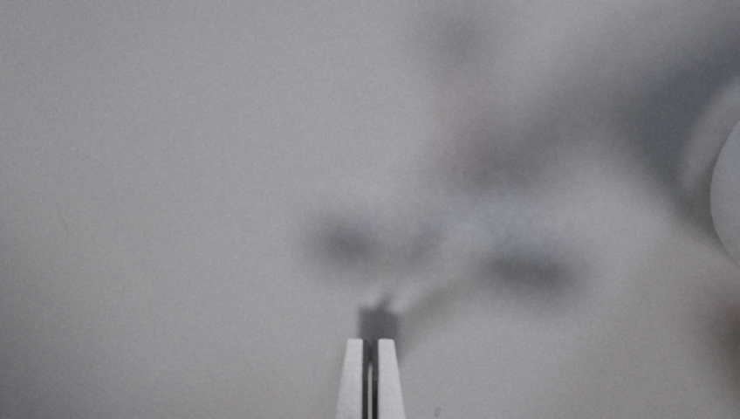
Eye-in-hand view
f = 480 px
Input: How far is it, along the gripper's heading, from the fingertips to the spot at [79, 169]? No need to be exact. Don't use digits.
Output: Twenty-nine millimetres
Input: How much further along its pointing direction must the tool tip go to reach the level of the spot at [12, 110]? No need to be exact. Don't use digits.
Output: Thirty-four millimetres
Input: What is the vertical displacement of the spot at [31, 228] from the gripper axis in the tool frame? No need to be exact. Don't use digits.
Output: Thirty millimetres up
